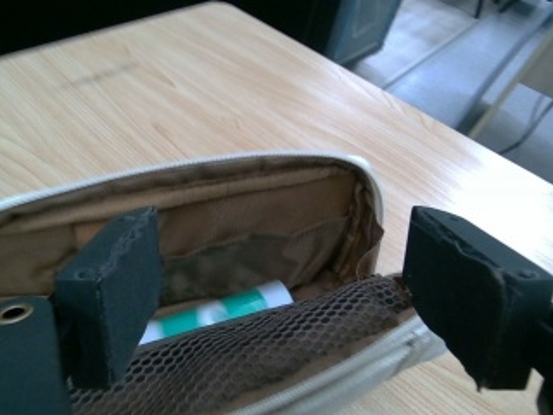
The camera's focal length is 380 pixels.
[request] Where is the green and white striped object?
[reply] It is inside the open zippered pouch, partly behind the mesh.
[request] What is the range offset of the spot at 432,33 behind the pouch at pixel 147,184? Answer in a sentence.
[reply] Taking the pouch at pixel 147,184 as the reference, the spot at 432,33 is farther away by 2.184 m.
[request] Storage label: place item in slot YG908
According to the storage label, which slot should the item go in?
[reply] YG908
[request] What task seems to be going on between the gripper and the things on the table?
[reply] Putting an item into a pouch or taking it out
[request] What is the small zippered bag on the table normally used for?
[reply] Holding small items such as stationery
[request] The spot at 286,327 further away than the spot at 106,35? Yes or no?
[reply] no
